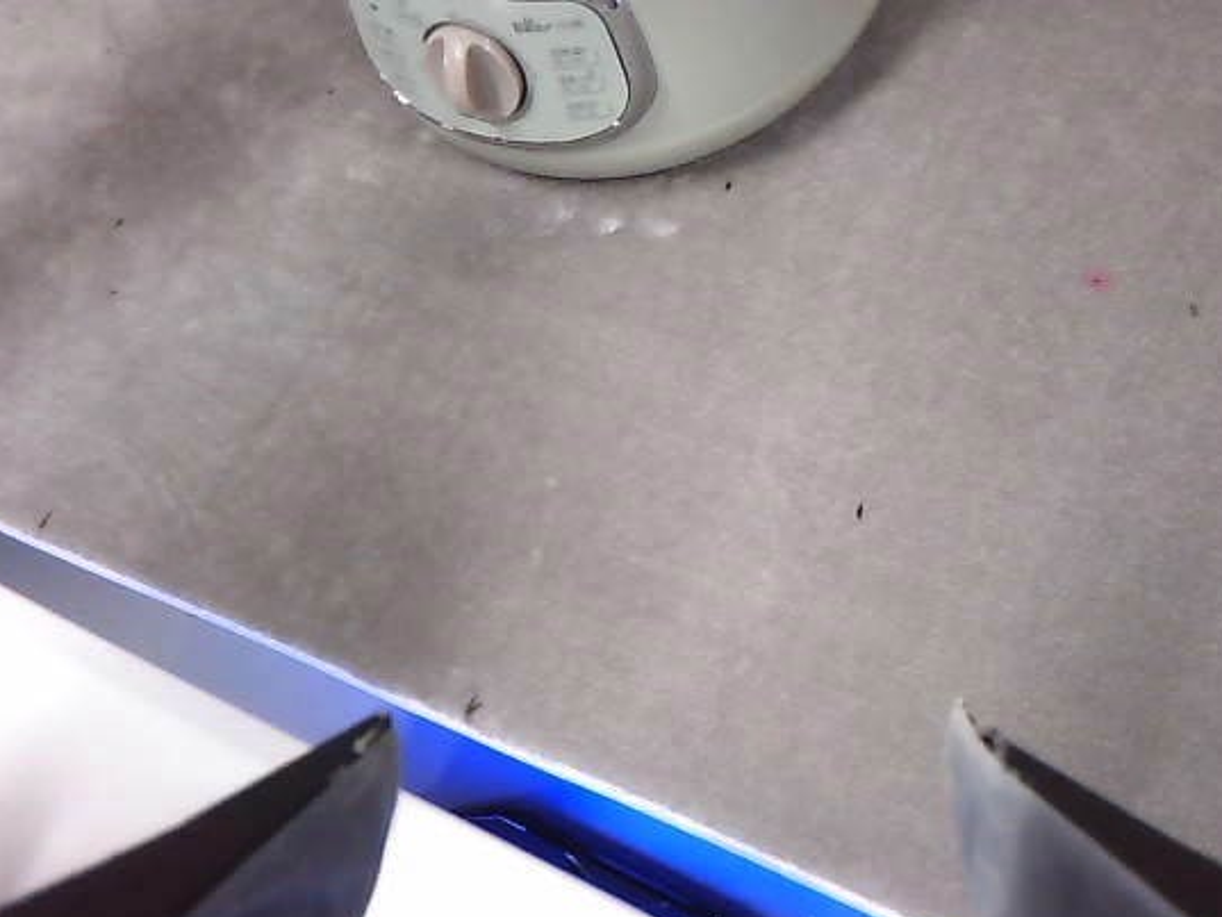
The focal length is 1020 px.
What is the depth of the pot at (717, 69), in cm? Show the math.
True size ≈ 17.4 cm
Edges: (387, 89), (813, 89)
Size in pixels = 813 - 387 = 426 px
Depth = focal length * true size / size in pixels = 1020 * 17.4 / 426 = 41.7 cm
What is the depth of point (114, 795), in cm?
39.1
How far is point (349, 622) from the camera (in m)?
0.399
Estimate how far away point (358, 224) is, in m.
0.470
